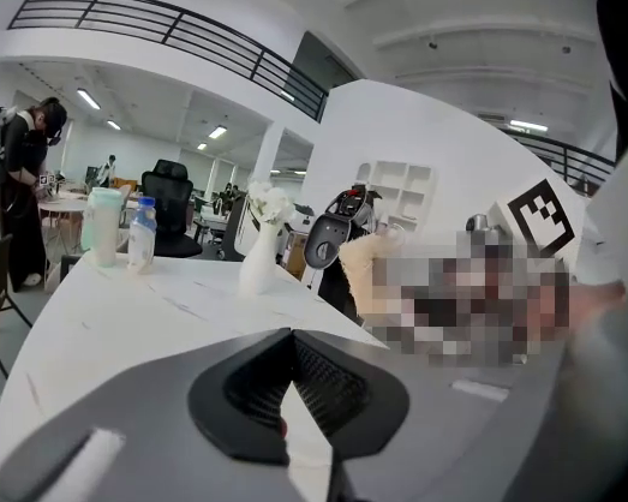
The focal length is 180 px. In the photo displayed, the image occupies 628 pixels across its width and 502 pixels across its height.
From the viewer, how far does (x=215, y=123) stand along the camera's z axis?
10.296ft

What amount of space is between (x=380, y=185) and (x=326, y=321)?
2198 millimetres

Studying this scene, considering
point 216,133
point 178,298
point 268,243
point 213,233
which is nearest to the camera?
point 178,298

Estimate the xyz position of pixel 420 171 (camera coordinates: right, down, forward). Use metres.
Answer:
(1.306, -0.935, 1.943)

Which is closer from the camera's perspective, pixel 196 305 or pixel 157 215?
pixel 196 305

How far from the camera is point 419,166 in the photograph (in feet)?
6.25

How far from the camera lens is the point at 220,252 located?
7.992 ft

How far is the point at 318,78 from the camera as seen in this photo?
3111 millimetres

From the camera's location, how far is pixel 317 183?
3140mm

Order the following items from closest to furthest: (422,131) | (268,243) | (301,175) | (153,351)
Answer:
1. (153,351)
2. (268,243)
3. (422,131)
4. (301,175)

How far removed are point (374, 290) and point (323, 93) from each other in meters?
4.62

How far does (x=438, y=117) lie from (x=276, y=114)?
8.344ft

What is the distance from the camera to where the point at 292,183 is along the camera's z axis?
5.00m

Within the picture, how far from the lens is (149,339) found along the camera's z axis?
213 millimetres

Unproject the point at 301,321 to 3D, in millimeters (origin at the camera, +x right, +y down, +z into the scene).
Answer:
(-28, 182, 453)

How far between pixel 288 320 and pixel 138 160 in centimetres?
630.6

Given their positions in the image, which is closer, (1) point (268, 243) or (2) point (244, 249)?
(1) point (268, 243)

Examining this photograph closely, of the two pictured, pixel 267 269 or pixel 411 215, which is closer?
pixel 267 269

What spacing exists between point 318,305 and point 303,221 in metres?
2.33

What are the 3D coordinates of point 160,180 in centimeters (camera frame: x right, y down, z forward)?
(-144.4, -66.7, 127.8)

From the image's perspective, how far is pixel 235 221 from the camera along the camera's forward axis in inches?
90.28

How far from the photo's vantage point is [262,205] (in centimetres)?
41.0

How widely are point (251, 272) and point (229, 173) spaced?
17.620 ft
